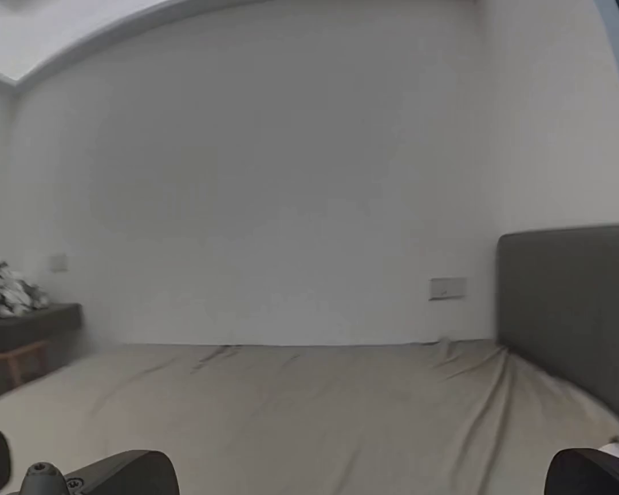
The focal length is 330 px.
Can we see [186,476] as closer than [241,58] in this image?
Yes

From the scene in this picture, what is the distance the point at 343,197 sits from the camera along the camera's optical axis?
1.434 m

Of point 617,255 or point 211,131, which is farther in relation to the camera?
point 211,131

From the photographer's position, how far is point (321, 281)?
1.443 metres

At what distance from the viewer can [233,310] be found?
1488 mm

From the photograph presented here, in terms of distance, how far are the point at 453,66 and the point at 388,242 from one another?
96.6cm

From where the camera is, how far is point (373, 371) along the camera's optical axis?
3.538 ft

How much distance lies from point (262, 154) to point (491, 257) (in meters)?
1.165

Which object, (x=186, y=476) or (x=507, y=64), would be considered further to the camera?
(x=507, y=64)

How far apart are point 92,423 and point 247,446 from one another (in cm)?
49.6

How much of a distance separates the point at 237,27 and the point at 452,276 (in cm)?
169.7

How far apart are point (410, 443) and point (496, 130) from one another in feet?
4.705

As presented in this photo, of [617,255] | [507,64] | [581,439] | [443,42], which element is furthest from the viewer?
[443,42]

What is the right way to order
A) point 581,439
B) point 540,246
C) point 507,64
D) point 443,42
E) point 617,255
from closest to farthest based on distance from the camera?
point 581,439 → point 617,255 → point 540,246 → point 507,64 → point 443,42

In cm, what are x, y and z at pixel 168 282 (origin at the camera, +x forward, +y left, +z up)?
(152.8, 70.2, -15.3)

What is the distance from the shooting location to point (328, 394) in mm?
911

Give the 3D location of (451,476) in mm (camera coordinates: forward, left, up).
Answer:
(467, -258, -433)

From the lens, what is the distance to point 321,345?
1.441 meters

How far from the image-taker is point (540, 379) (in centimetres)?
80.6

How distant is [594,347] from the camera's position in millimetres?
611

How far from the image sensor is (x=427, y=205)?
139.0cm

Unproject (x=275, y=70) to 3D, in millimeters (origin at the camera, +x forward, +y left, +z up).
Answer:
(1472, 194, 870)

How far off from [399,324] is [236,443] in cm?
95.7
